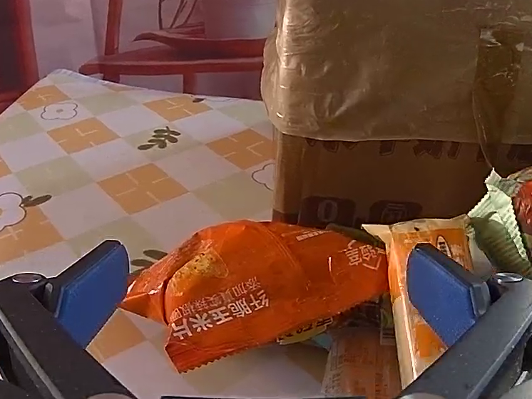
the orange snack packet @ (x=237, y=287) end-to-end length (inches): 4.6
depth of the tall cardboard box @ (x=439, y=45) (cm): 28.6
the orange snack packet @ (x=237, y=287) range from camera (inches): 9.5
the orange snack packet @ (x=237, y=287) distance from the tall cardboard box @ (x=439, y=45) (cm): 16.9
